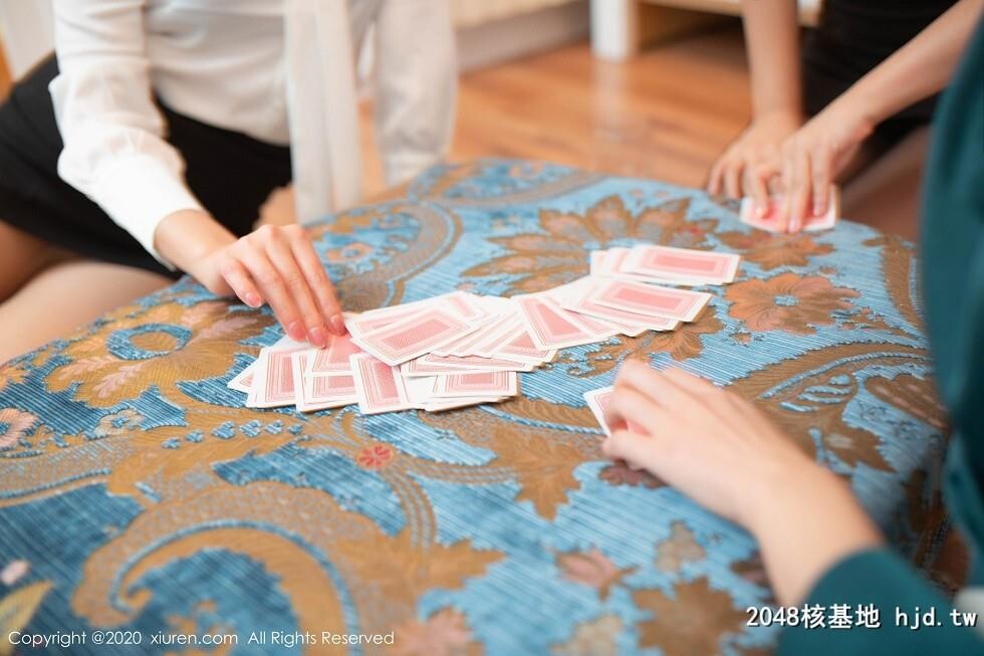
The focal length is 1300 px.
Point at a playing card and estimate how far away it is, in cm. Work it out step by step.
Position in the image: (411, 308)
Endpoints: (345, 323), (480, 301)
Span in pixels = √((480 − 345)² + (323 − 301)²) = 137 px
True span ≈ 9.8 cm
Depth = focal length × true span / span in pixels = 1300 × 9.8 / 137 = 93.0 cm
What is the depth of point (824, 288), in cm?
93.4
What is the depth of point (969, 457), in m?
0.64
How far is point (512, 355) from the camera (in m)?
0.88
